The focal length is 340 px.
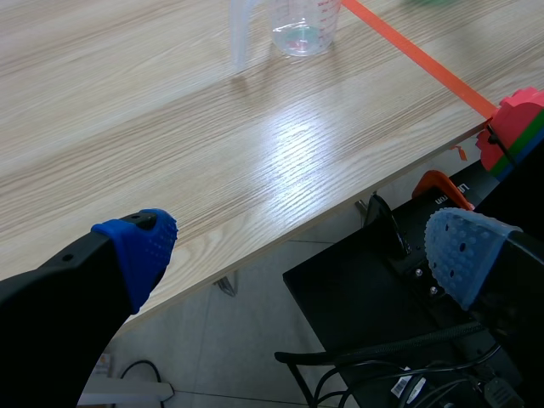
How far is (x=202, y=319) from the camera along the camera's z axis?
3.202ft

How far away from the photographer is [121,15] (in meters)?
0.45

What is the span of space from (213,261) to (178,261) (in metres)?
0.03

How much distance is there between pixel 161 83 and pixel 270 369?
2.580 feet

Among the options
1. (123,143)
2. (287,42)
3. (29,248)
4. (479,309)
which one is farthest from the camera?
(287,42)

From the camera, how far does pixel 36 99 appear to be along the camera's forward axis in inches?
14.95

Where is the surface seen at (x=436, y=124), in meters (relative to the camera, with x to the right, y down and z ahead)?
(0.160, -0.085, 0.328)

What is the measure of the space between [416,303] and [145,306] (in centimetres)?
36.4

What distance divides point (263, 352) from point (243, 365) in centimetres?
6.5

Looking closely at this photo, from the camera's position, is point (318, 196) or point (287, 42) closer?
point (318, 196)

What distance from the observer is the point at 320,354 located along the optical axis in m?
0.45

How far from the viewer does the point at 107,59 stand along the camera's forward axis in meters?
0.41

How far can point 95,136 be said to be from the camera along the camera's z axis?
34.7cm

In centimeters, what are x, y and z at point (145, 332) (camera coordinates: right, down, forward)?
(-37.6, 35.7, 97.1)

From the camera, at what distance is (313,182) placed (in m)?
0.30

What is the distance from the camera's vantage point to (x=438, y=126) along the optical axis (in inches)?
12.88

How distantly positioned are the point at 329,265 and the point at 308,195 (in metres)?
0.23

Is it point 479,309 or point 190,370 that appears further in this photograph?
point 190,370

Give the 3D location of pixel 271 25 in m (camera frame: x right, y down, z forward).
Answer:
(-0.003, -0.204, 0.364)

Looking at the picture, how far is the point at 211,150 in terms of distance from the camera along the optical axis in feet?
1.08

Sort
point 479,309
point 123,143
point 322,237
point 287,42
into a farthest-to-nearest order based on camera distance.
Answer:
point 322,237 → point 287,42 → point 123,143 → point 479,309

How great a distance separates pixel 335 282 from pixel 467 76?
1.014ft

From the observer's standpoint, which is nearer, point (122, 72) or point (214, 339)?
point (122, 72)
